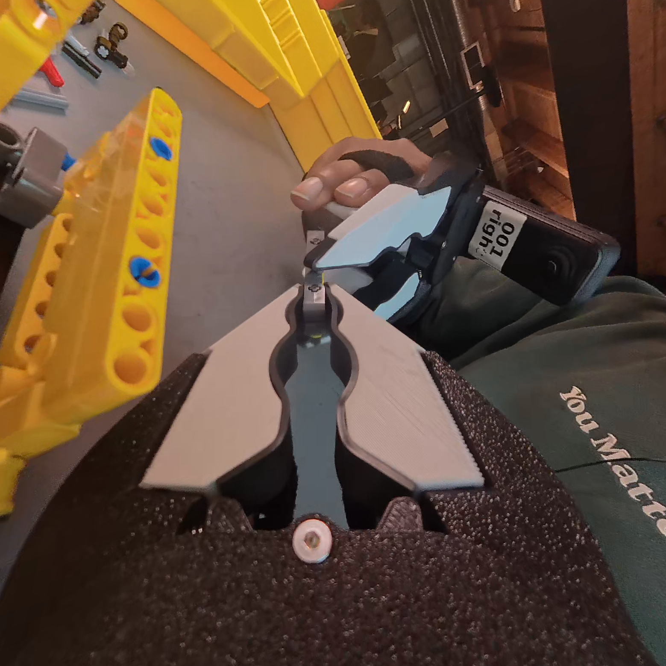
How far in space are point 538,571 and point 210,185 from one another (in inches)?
9.63

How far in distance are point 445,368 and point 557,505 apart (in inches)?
1.47

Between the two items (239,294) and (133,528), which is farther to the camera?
(239,294)

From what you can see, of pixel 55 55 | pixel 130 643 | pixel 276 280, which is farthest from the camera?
pixel 276 280

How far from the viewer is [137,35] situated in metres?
0.213

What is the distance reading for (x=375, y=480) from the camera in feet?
0.232

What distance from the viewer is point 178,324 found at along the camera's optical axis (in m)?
0.153

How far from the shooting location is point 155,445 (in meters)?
0.070

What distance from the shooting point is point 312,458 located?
0.692 feet

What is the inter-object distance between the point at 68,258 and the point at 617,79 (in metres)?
4.593

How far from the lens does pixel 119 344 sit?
0.147 ft

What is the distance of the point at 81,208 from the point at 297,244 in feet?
0.858

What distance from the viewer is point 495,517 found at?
0.061 meters

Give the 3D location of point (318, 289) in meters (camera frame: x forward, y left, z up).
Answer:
(0.129, 0.006, 0.016)

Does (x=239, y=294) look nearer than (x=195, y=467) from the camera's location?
No

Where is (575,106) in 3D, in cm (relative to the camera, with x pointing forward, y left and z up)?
(336.8, -235.0, 221.1)

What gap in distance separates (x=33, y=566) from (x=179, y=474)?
23mm

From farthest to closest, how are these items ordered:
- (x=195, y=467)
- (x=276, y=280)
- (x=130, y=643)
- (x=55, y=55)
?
(x=276, y=280)
(x=55, y=55)
(x=195, y=467)
(x=130, y=643)

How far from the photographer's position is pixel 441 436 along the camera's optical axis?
0.245 ft

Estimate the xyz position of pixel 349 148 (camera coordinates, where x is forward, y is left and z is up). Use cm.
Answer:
(20.5, -1.0, 11.2)

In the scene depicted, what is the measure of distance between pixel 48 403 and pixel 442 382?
79 millimetres

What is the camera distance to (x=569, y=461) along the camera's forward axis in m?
0.250

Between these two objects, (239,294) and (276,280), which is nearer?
(239,294)
